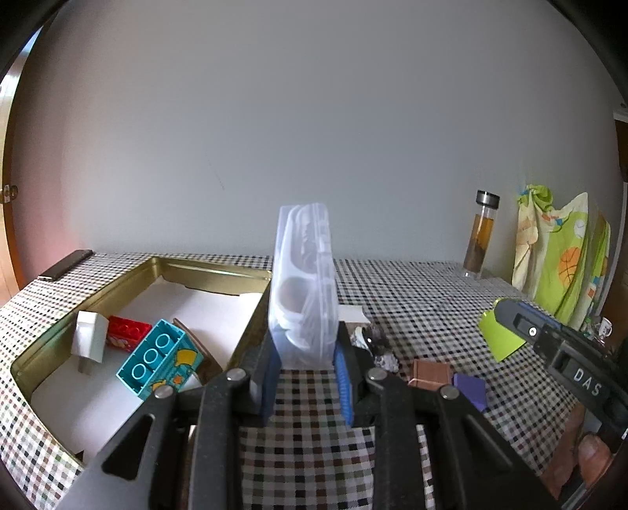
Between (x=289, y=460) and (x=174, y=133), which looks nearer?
(x=289, y=460)

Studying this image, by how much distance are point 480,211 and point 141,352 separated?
2.118ft

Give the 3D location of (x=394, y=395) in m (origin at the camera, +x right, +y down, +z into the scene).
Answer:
(0.028, 0.041, 0.065)

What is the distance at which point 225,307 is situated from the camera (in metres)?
0.291

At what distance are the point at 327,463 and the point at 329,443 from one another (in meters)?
0.017

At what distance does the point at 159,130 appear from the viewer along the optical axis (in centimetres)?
36.8

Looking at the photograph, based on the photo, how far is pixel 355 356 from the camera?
8.8cm

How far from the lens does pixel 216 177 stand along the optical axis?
16.87 inches

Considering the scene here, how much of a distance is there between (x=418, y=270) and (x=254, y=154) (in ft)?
1.395

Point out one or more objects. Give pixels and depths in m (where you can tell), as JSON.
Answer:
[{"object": "gold tin", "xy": [97, 298]}, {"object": "clear plastic case", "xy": [303, 286]}, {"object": "teal block", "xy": [157, 358], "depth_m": 0.137}, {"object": "red block", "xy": [127, 331], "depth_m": 0.184}]

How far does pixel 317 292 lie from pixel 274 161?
0.413 meters

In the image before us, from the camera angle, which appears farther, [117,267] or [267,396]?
[117,267]

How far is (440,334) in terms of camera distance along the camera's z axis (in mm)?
279

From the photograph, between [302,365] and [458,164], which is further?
[458,164]

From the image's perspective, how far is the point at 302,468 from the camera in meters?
0.122

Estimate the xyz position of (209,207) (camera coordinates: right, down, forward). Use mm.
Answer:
(-199, -122, 451)

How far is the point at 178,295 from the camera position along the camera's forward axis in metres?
0.297

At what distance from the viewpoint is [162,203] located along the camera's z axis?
0.431 meters
